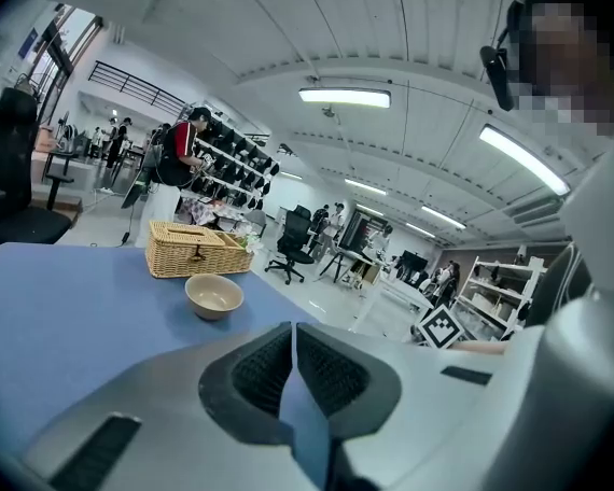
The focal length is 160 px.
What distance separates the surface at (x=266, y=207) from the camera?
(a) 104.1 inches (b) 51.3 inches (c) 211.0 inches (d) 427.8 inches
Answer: c
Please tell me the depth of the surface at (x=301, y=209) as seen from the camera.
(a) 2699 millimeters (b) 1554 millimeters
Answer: a
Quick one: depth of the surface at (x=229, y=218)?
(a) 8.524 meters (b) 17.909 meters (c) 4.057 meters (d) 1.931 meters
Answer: d
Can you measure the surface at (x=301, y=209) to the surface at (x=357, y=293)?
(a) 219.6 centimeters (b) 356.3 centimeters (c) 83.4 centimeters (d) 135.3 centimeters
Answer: a
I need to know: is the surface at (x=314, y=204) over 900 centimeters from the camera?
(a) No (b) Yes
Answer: a
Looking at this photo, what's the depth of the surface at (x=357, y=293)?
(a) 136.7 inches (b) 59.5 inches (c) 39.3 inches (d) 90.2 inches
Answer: a
